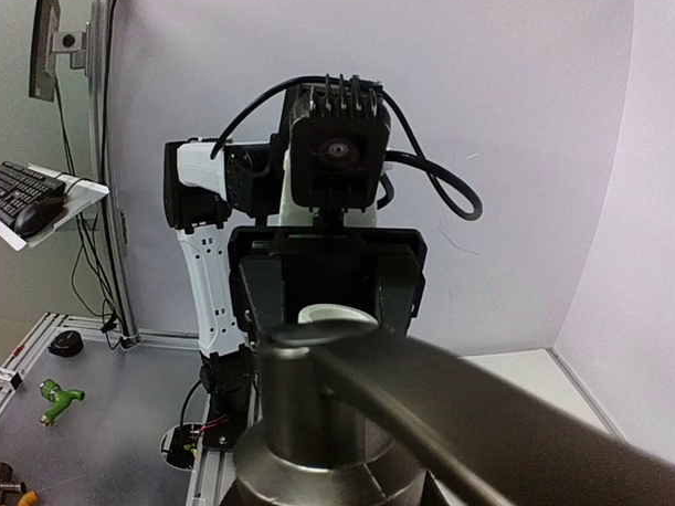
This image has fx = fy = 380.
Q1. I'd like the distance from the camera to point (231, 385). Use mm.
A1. Point (231, 385) sits about 554 mm away.

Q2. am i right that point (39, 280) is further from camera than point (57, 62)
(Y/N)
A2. Y

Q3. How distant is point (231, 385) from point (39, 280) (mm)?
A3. Somewhere around 684 mm.

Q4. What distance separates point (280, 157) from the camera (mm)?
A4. Point (280, 157) sits about 263 mm away.

